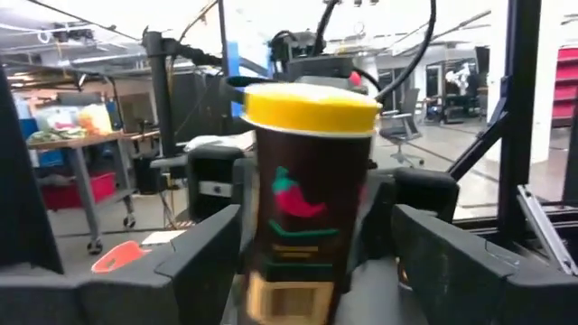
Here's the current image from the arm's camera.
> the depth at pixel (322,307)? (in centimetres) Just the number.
12.4
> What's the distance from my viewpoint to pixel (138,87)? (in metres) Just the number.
4.514
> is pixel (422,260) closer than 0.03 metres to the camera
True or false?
false
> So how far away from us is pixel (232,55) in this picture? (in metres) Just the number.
0.879
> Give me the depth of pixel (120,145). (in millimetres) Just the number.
3016
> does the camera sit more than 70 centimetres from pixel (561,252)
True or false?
false
